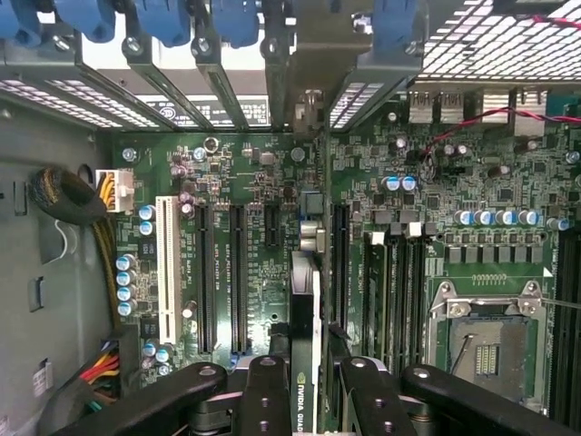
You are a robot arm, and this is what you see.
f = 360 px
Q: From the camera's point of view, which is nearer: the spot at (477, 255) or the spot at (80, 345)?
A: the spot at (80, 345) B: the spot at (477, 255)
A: A
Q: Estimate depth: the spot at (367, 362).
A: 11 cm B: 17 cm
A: A
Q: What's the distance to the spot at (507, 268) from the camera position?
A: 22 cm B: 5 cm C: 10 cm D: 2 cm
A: A
